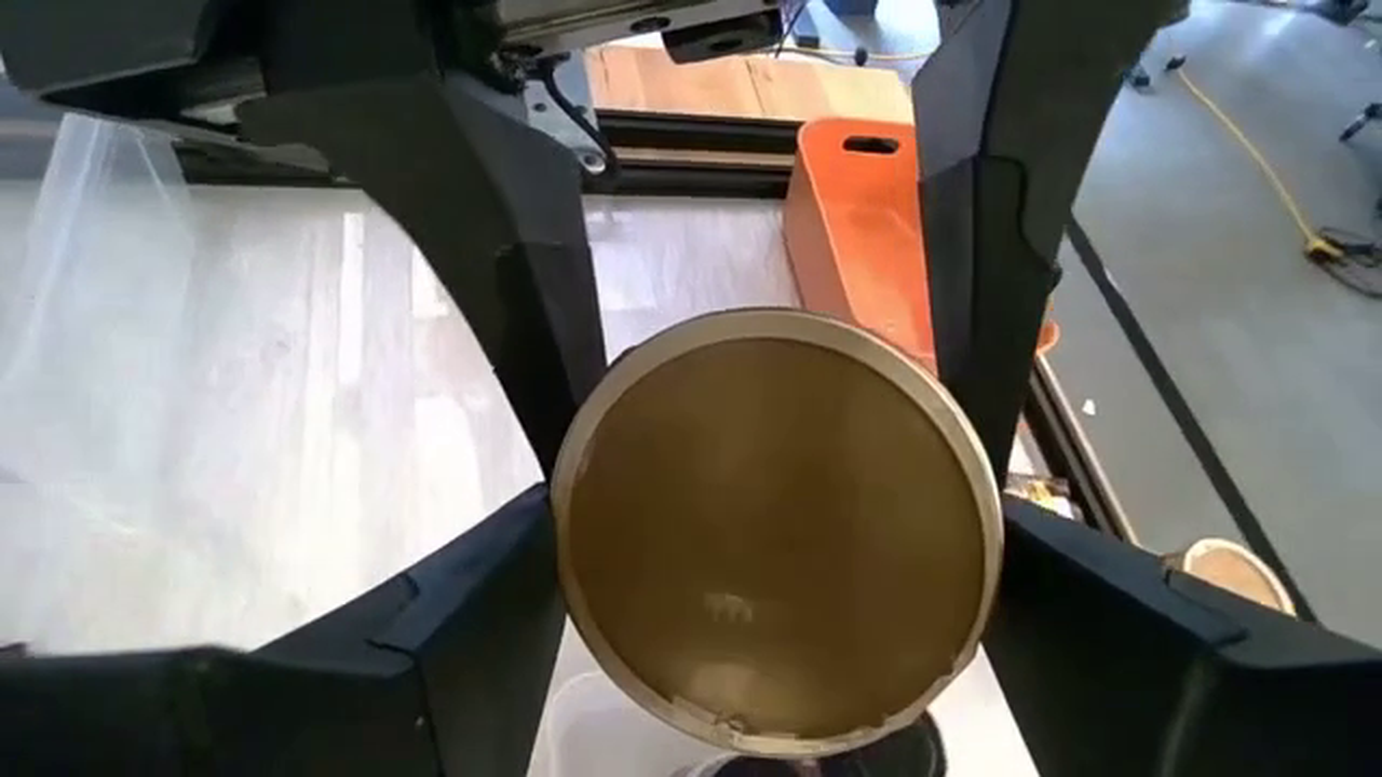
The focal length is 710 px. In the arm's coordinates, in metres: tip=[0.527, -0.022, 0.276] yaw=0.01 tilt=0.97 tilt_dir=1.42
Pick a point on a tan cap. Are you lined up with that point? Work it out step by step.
Tan cap: pixel (780, 529)
Going straight down, the gripper lands at: (770, 508)
Gap right in the picture ~ -0.002 m
Gap up in the picture ~ -0.009 m
Picture right, in the arm's axes = (cos(yaw), sin(yaw)) = (cos(0.01), sin(0.01)) = (1.000, 0.010)
Picture up, in the arm's axes = (-sin(yaw), cos(yaw)) = (-0.010, 1.000)
Move = gap right * picture right + gap up * picture up = -0.002 * (1.000, 0.010) + (-0.009) * (-0.010, 1.000) = (-0.002, -0.009) m
Goal = tip + move = (0.527, -0.022) + (-0.002, -0.009) = (0.525, -0.031) m
Distance to move = sqrt((-0.002)**2 + (-0.009)**2) = 0.009 m
Lined up (within 0.02 m)? 0.009 < 0.02, so yes
